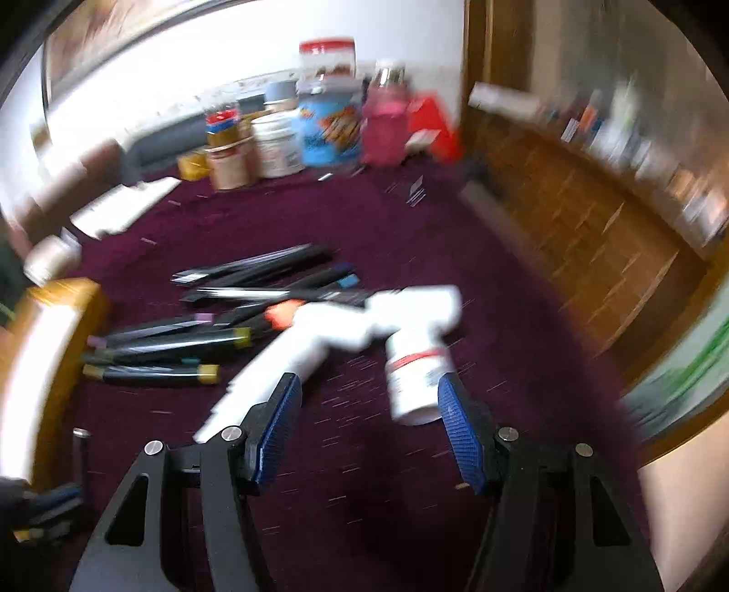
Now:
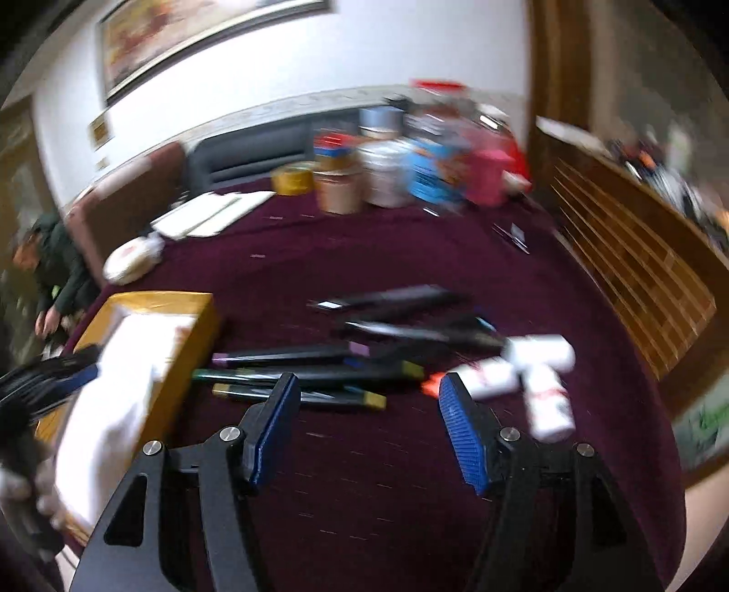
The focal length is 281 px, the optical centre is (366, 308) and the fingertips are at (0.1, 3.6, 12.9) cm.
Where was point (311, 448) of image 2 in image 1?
[156, 424]
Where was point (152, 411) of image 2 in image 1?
[47, 399]
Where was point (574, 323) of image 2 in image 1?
[468, 273]
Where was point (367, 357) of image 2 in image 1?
[209, 325]
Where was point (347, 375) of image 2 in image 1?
[182, 345]
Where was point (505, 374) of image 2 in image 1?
[352, 334]
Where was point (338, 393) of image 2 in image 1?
[176, 366]
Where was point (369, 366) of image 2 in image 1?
[205, 334]
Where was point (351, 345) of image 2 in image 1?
[197, 315]
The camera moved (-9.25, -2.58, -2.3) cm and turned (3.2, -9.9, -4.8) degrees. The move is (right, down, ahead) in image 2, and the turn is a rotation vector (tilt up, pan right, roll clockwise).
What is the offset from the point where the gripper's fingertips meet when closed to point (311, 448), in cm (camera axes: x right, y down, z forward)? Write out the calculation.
In image 1: (156, 424)
Lens distortion: too large to triangulate
Depth by eye ≈ 19.9 cm
Right of the camera ≈ -4.4 cm
Down from the camera ≈ 11.1 cm
From the fingertips = (right, down, depth) - fingertips = (-4.4, 11.1, 19.9) - (0.1, 3.6, 12.9) = (-4.5, 7.5, 7.0) cm
Between the fingers? no
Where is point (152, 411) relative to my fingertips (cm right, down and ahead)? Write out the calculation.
In image 1: (47, 399)
Lens distortion: too large to triangulate
Depth by eye ≈ 17.9 cm
Right of the camera ≈ -18.6 cm
Down from the camera ≈ 9.0 cm
From the fingertips = (right, down, depth) - fingertips = (-18.6, 9.0, 17.9) - (0.1, 3.6, 12.9) = (-18.7, 5.4, 5.0) cm
Between the fingers? no
